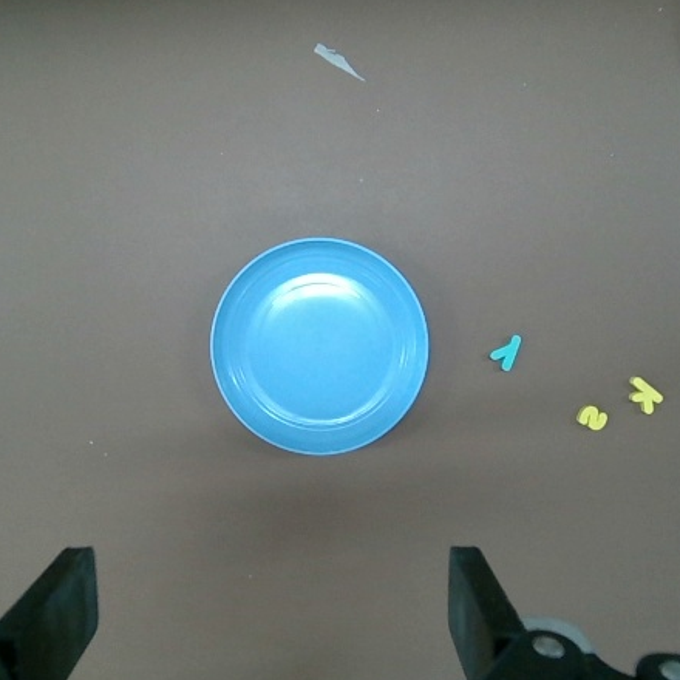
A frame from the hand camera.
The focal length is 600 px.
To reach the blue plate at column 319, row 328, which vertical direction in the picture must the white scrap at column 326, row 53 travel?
Down.
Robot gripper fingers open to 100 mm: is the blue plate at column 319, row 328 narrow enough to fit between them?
No.
